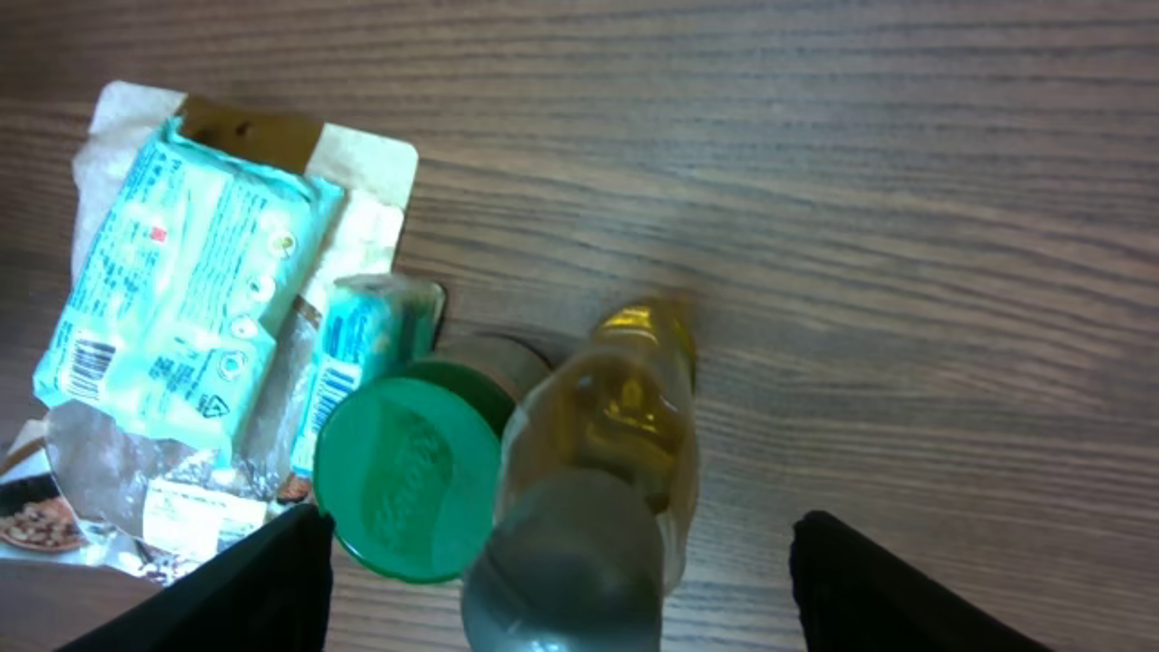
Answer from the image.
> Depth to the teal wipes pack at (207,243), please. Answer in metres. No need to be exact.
0.23 m.
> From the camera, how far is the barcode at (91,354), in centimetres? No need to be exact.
23 cm.
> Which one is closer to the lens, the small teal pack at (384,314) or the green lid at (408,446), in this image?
The green lid.
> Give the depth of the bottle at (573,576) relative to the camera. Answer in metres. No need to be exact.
0.08 m.
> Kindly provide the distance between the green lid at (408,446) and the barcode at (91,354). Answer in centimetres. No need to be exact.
15 cm.
